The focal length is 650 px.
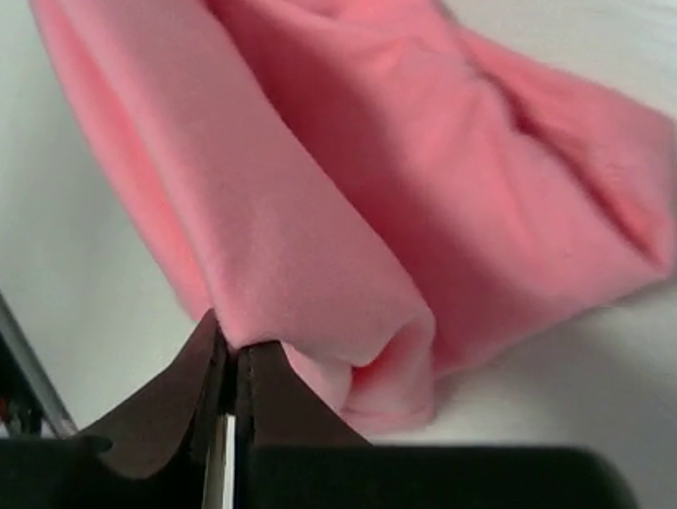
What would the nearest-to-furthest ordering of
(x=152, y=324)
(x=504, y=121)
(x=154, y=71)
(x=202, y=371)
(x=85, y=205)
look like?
(x=202, y=371)
(x=154, y=71)
(x=504, y=121)
(x=152, y=324)
(x=85, y=205)

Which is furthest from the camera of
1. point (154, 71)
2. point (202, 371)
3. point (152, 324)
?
point (152, 324)

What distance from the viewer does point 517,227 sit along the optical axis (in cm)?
20.0

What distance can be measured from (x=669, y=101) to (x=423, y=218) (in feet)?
0.26

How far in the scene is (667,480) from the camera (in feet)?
0.64

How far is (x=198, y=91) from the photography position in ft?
0.58

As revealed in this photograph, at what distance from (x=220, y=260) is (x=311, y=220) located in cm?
2.9

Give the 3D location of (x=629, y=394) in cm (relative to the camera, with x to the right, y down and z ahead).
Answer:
(8.4, 4.1, 19.8)

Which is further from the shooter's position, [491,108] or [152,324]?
[152,324]

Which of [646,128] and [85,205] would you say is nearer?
[646,128]

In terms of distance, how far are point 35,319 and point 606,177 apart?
0.51 m

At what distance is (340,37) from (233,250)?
125 mm

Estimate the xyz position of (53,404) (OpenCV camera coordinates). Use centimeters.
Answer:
(-24.5, 12.9, 53.3)

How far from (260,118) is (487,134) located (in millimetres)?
72

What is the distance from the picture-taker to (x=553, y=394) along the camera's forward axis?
0.21m

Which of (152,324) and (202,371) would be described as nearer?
(202,371)

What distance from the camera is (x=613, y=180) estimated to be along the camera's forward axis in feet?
0.60

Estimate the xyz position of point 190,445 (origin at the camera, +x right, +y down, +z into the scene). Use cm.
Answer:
(-1.7, 2.2, 7.3)

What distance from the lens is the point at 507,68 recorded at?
0.20 metres

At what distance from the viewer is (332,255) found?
0.16 m

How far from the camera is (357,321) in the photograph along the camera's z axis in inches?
6.19

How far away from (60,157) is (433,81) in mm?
348

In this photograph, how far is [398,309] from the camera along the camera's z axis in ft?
0.56
